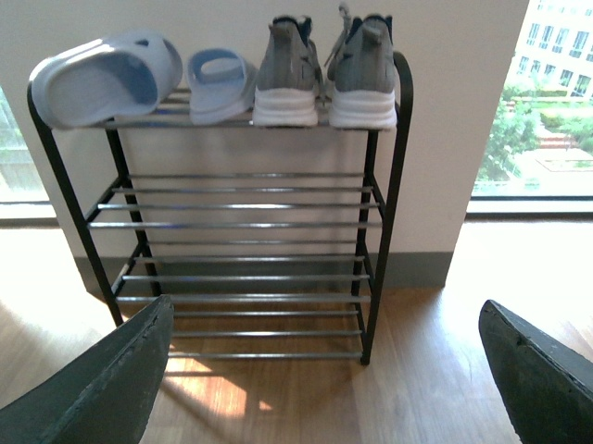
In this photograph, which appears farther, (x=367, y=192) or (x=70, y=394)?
(x=367, y=192)

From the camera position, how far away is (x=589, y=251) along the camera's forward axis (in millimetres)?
1139

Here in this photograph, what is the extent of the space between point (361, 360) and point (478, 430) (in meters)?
0.24

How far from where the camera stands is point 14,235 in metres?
1.15

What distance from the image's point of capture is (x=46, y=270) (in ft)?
3.37

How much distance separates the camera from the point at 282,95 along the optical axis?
1.595ft

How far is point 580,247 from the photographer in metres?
1.16

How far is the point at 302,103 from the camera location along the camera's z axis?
0.49m

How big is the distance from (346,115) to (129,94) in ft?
0.95

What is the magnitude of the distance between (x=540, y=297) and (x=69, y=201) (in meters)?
1.09

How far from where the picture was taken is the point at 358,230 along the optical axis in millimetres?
842

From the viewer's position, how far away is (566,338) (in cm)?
85.0

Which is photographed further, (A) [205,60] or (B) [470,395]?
(B) [470,395]

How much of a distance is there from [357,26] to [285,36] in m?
0.09

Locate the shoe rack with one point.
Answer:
[380, 198]

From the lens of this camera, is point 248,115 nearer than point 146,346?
No

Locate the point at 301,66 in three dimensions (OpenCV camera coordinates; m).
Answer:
(0.006, -0.204, 0.467)

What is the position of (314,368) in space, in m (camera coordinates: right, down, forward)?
(0.038, 0.301, 0.777)
